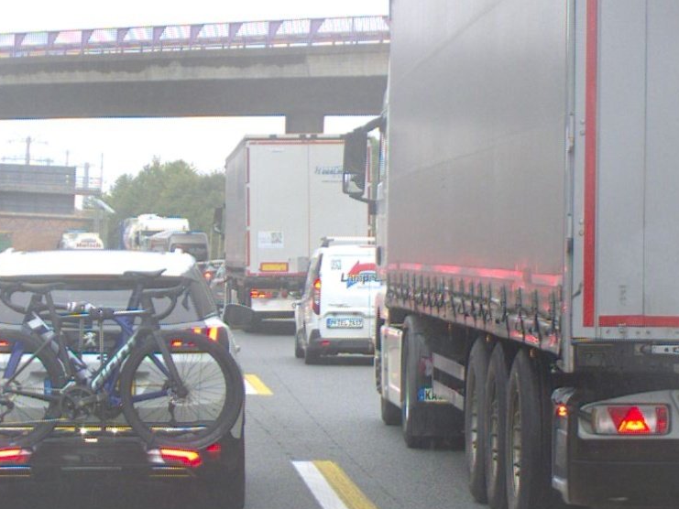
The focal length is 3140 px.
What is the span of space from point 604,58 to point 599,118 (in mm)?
267

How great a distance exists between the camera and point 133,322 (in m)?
17.1

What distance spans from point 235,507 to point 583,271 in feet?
15.3

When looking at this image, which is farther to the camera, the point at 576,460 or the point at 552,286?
the point at 552,286

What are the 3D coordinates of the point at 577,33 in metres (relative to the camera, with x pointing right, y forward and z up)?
(1.07, 14.15, 0.98)

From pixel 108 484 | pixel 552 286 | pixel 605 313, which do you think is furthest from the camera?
pixel 108 484

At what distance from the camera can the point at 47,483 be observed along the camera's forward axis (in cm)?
1707

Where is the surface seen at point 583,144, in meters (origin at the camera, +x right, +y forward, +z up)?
(1.10, 14.22, 0.49)

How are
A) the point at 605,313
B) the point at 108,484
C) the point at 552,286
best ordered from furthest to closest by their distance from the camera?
1. the point at 108,484
2. the point at 552,286
3. the point at 605,313

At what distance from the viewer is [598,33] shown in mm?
14095

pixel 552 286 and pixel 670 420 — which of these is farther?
pixel 552 286

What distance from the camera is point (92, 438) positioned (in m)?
17.5

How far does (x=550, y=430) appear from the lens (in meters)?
17.3

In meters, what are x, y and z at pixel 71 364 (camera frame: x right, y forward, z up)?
(-1.46, 17.08, -0.60)

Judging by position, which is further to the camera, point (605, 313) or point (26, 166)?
point (26, 166)

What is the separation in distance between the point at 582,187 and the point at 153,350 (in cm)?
351

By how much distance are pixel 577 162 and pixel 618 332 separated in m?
0.78

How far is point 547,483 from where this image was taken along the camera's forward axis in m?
17.2

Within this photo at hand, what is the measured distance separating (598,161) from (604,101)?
27 cm

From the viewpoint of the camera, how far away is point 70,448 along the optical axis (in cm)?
1708

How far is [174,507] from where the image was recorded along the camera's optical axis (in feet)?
57.5

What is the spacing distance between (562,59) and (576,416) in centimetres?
160

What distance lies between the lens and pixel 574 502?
1411 centimetres
